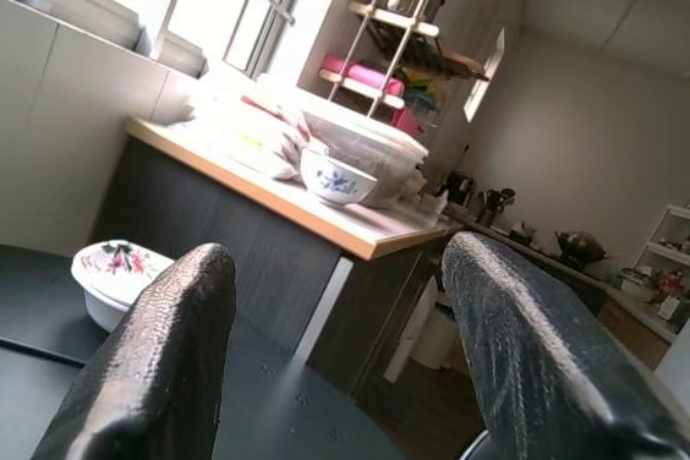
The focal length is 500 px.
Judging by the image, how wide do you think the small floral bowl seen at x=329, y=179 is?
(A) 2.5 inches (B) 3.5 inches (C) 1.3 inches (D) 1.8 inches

A

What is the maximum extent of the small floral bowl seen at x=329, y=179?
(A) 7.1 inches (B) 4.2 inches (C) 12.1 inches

B

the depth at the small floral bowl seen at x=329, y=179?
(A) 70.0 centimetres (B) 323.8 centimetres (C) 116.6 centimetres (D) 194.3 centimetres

A

